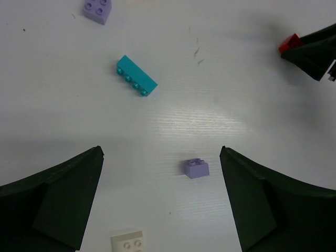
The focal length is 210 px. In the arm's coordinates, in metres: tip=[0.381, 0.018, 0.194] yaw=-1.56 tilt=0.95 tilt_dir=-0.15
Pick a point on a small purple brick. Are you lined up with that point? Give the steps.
Small purple brick: pixel (197, 168)
Going straight down, the gripper lands at: (140, 144)
Gap right in the image ≈ 0.086 m
Gap up in the image ≈ -0.038 m
Image right, in the arm's axes = (cos(yaw), sin(yaw)) = (cos(-1.56), sin(-1.56)) = (0.011, -1.000)
Image up, in the arm's axes = (-sin(yaw), cos(yaw)) = (1.000, 0.011)
Move = gap right · image right + gap up · image up = 0.086 · (0.011, -1.000) + (-0.038) · (1.000, 0.011) = (-0.037, -0.086) m
New position = tip + move = (0.381, 0.018) + (-0.037, -0.086) = (0.344, -0.068) m
Distance to move = √((-0.037)² + (-0.086)²) = 0.094 m
Lined up (within 0.02 m)? 0.094 ≥ 0.02, so no
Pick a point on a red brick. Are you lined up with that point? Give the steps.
Red brick: pixel (289, 42)
Going straight down, the gripper lands at: (140, 144)
Gap right in the image ≈ 0.266 m
Gap up in the image ≈ 0.180 m
Image right, in the arm's axes = (cos(yaw), sin(yaw)) = (cos(-1.56), sin(-1.56)) = (0.011, -1.000)
Image up, in the arm's axes = (-sin(yaw), cos(yaw)) = (1.000, 0.011)
Move = gap right · image right + gap up · image up = 0.266 · (0.011, -1.000) + 0.180 · (1.000, 0.011) = (0.183, -0.264) m
New position = tip + move = (0.381, 0.018) + (0.183, -0.264) = (0.564, -0.246) m
Distance to move = √(0.183² + (-0.264)²) = 0.321 m
Lined up (within 0.02 m)? 0.321 ≥ 0.02, so no
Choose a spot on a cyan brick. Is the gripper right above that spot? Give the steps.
Cyan brick: pixel (137, 76)
Going straight down, the gripper lands at: (140, 144)
Gap right in the image ≈ -0.007 m
Gap up in the image ≈ 0.100 m
Image right, in the arm's axes = (cos(yaw), sin(yaw)) = (cos(-1.56), sin(-1.56)) = (0.011, -1.000)
Image up, in the arm's axes = (-sin(yaw), cos(yaw)) = (1.000, 0.011)
Move = gap right · image right + gap up · image up = -0.007 · (0.011, -1.000) + 0.100 · (1.000, 0.011) = (0.100, 0.008) m
New position = tip + move = (0.381, 0.018) + (0.100, 0.008) = (0.481, 0.026) m
Distance to move = √(0.100² + 0.008²) = 0.100 m
Lined up (within 0.02 m)? 0.100 ≥ 0.02, so no
